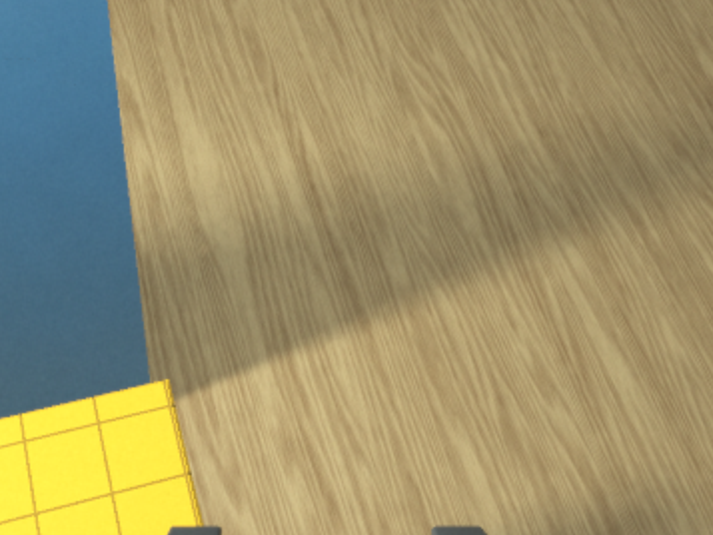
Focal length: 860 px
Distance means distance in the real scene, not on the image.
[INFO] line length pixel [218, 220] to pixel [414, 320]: 0.35 meters.
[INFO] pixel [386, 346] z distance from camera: 1.32 meters.
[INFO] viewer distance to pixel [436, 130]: 1.53 meters.
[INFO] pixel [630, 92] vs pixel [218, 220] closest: Pixel [218, 220].
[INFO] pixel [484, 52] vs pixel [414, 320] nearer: Pixel [414, 320].
